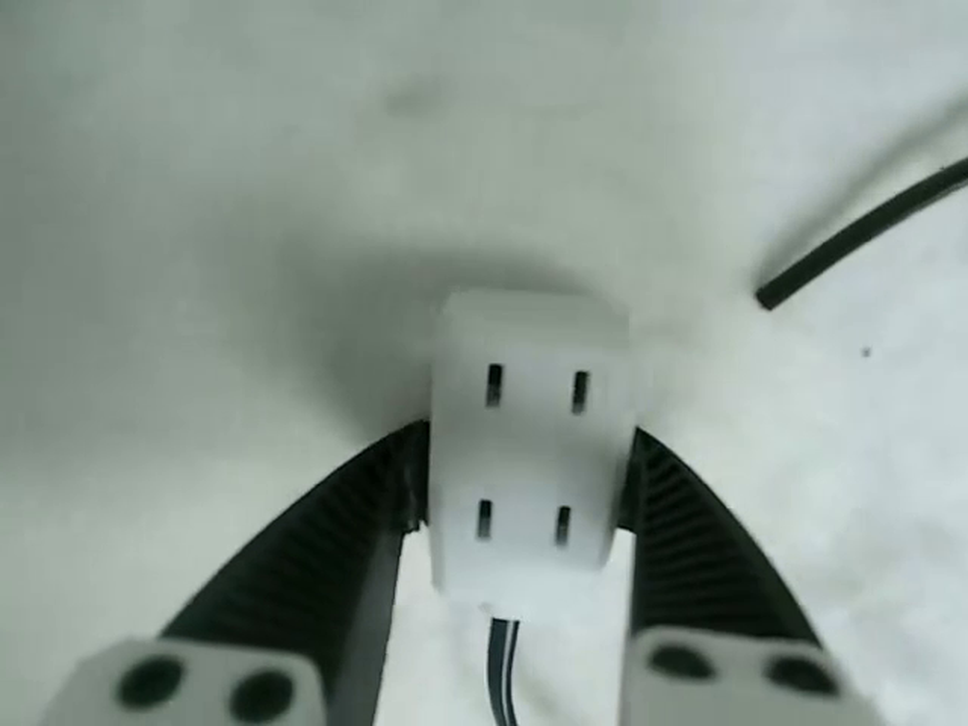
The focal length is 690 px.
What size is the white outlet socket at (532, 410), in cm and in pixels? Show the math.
Actual size ~ 5.6 cm
Endpoints: (515, 619), (542, 293)
Size in pixels = sqrt((542 - 515)**2 + (619 - 293)**2) = 327 px
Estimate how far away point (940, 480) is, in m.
0.129
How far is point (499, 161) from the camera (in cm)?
10.6
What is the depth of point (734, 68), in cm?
10.3
